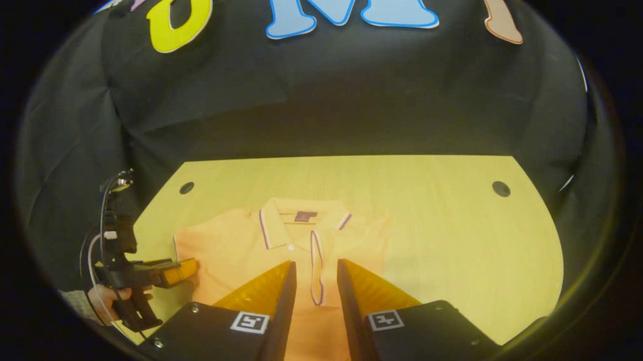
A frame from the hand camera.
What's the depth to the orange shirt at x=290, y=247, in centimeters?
Around 31.8 centimeters.
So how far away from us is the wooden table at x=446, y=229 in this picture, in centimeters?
Looks like 30.7 centimeters.
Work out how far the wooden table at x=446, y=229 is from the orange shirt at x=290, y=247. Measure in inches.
Around 11.1 inches.
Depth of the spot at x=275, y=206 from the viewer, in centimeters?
About 39.4 centimeters from the camera.
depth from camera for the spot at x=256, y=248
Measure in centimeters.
Depth: 31.2 centimeters.
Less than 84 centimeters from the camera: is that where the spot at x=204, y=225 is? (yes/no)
Yes
